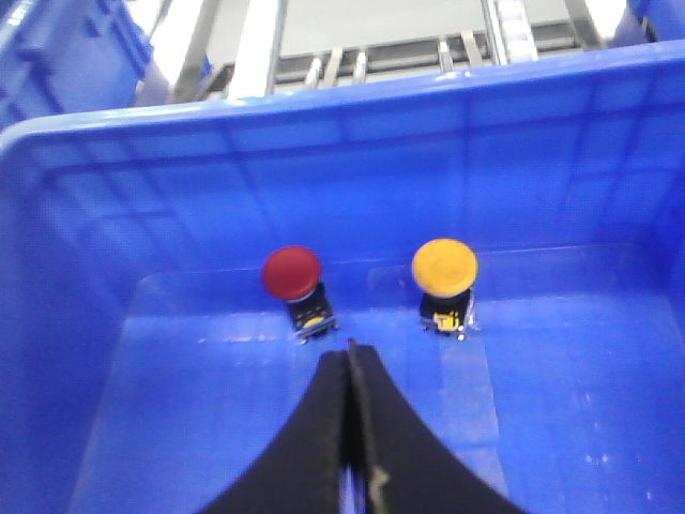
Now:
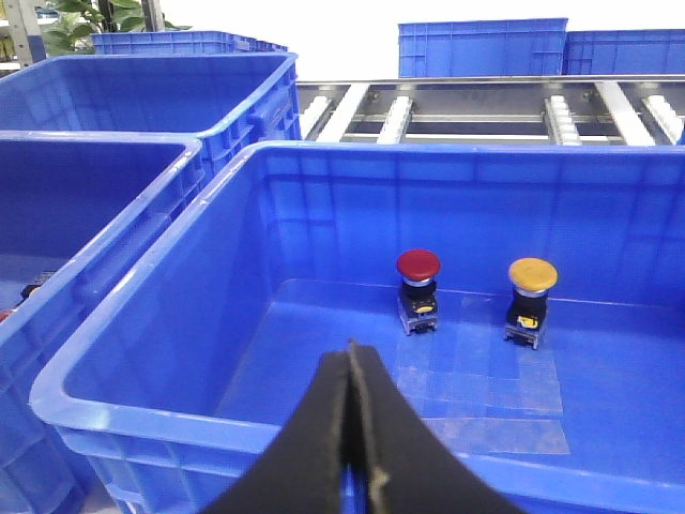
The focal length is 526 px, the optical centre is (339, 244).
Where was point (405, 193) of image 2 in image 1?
[254, 168]
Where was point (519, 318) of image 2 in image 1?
[435, 316]
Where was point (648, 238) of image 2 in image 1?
[600, 174]
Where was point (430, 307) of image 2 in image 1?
[320, 318]
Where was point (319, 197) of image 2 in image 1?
[136, 186]
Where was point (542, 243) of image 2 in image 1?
[457, 202]
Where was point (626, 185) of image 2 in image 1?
[567, 117]
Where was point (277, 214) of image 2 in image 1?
[89, 213]
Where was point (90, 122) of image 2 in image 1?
out of view
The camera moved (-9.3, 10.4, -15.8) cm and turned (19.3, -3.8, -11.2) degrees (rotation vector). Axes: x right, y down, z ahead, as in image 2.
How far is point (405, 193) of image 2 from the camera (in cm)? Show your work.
Same point in image 1: (254, 168)
Lens distortion: small
Corrected for the turn = (254, 168) rotated by (-19.3, 3.8, 11.2) degrees = (288, 334)
Parallax in y = 334 - 193 = 141 px
Pixels from centre = 334 - 244 = 90 px
Depth = (focal length * move down - pixels from centre * move ahead) / parallax = (526 * 10.4 - 90 * (-15.8)) / 141 = (5470.4 - (-1422)) / 141 = 6892.4 / 141 = 48.9 cm
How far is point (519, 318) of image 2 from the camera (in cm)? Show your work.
Same point in image 1: (435, 316)
Lens distortion: small
Corrected for the turn = (435, 316) rotated by (-19.3, 3.8, 11.2) degrees = (449, 539)
Parallax in y = 539 - 318 = 221 px
Pixels from centre = 539 - 244 = 295 px
Depth = (focal length * move down - pixels from centre * move ahead) / parallax = (526 * 10.4 - 295 * (-15.8)) / 221 = (5470.4 - (-4661)) / 221 = 10131.4 / 221 = 45.8 cm
